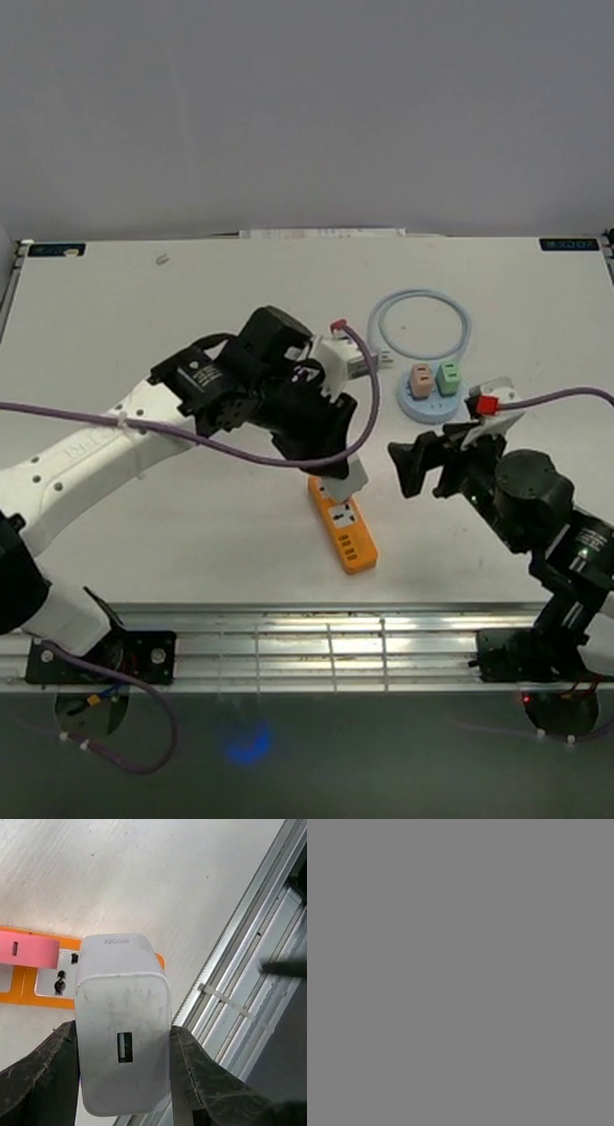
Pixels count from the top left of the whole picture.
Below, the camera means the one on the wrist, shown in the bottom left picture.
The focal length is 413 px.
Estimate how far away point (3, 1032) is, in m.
0.304
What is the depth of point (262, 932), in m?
0.396
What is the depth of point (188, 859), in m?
0.340
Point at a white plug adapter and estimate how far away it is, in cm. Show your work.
Location: (120, 1033)
Opposite edges: (77, 1027), (169, 1021)
Size in pixels = sqrt((169 - 77)^2 + (1027 - 1021)^2) = 92 px
Physical size ≈ 3.1 cm
Distance from the camera = focal length * physical size / size in pixels = 413 * 3.1 / 92 = 13.9 cm
